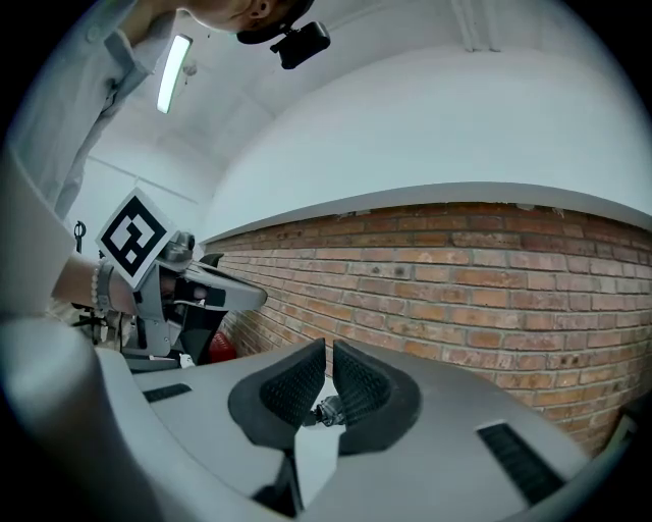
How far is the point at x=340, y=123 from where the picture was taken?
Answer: Approximately 0.695 metres.
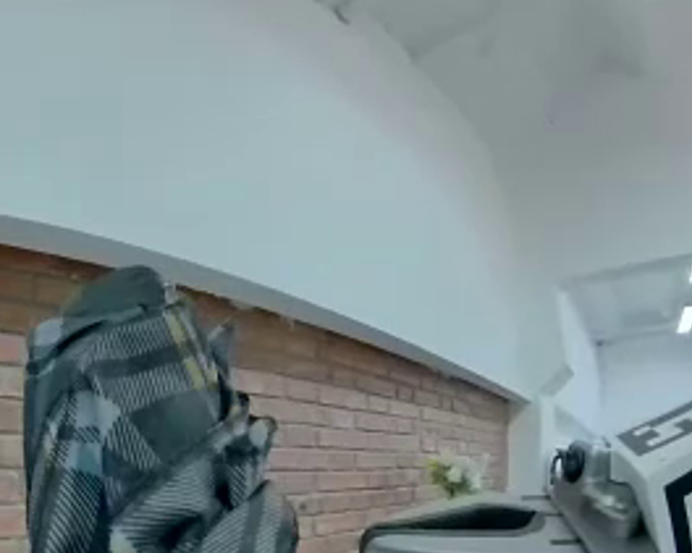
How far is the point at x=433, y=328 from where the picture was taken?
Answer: Approximately 1.430 metres.
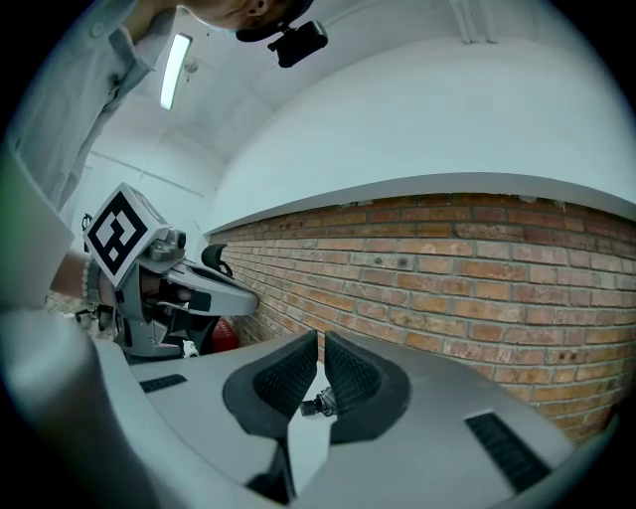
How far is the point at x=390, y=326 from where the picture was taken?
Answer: Approximately 0.444 metres.
